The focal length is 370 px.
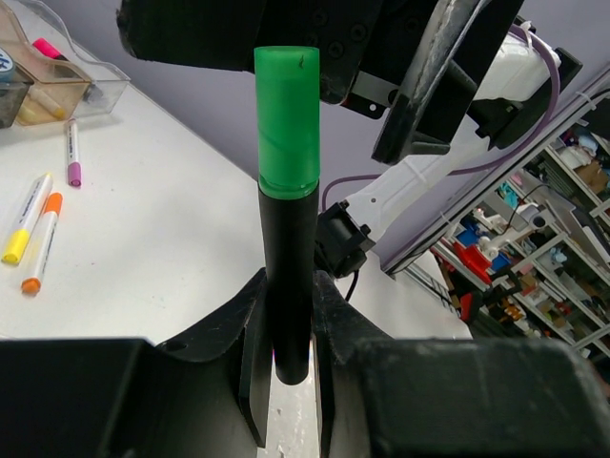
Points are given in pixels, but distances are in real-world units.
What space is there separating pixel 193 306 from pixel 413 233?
22.60 inches

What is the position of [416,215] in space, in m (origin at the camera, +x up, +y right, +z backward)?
(0.042, 0.239, -0.825)

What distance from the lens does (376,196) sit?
0.493 meters

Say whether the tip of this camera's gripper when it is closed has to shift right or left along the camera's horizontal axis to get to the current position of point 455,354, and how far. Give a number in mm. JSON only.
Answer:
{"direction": "right", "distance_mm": 19}

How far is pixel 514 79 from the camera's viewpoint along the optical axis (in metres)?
0.379

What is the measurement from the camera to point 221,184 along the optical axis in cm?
64.4

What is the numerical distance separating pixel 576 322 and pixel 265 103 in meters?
5.058

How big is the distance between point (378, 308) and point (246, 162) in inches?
15.92

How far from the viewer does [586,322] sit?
4.047 meters

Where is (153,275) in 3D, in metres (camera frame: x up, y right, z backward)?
(-0.045, -0.168, -0.406)

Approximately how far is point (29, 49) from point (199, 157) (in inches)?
10.62

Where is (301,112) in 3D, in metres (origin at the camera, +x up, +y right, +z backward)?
(0.029, -0.001, -0.087)

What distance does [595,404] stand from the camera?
34mm

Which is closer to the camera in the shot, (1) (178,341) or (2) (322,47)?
(1) (178,341)

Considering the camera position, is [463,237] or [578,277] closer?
[463,237]

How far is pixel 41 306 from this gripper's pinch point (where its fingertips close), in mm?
266

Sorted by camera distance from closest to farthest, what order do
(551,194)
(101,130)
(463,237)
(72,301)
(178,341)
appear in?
1. (178,341)
2. (72,301)
3. (101,130)
4. (551,194)
5. (463,237)

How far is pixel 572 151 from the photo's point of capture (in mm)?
3390

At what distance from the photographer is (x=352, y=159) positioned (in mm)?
785

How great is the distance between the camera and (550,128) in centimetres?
70.0

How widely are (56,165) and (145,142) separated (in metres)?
0.170

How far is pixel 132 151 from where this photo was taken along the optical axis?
53.3 cm

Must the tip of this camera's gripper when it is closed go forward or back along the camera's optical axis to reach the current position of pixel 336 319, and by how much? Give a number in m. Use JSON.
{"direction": "back", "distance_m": 0.058}

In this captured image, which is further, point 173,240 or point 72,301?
point 173,240

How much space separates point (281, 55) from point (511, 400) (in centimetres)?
7.6

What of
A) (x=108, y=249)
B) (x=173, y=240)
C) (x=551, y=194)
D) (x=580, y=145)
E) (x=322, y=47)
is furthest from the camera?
(x=580, y=145)

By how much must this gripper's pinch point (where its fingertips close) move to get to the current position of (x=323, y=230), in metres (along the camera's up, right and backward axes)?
(0.022, 0.027, -0.358)
